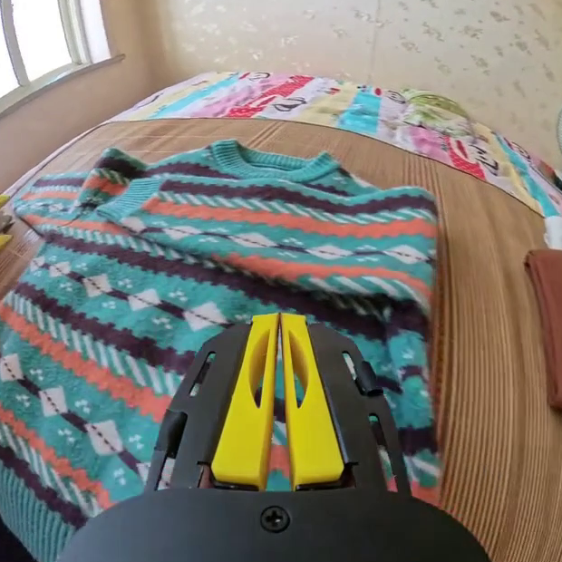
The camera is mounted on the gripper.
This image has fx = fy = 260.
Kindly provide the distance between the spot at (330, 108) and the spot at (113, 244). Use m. Approx. 0.783 metres
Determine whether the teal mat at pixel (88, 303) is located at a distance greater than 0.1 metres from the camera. This photo doesn't show any teal mat.
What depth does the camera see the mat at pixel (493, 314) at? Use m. Approx. 0.269 metres
